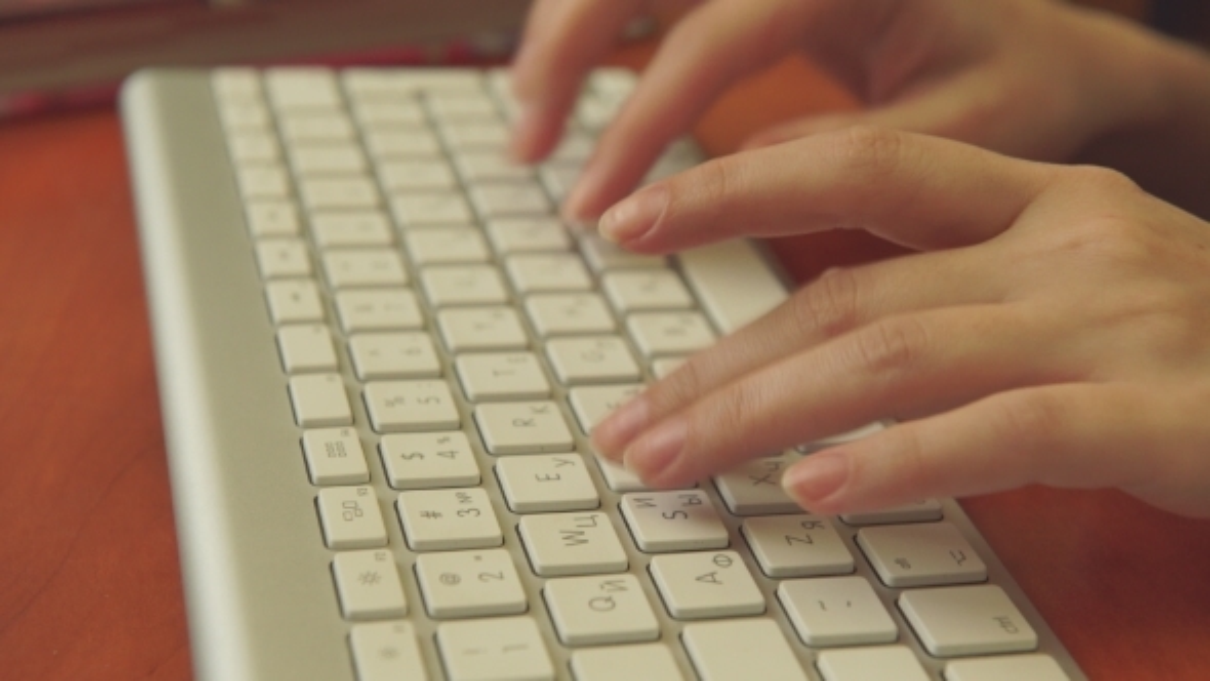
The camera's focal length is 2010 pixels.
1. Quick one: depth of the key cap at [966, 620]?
I'd estimate 9.1 in.
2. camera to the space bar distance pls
The space bar sits about 11.9 in away.
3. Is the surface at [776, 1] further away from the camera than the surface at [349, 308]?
Yes.
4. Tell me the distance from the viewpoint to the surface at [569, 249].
12.2 in.
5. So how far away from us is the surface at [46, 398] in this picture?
Approximately 11.1 in.
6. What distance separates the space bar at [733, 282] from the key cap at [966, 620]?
3.3 in or so.
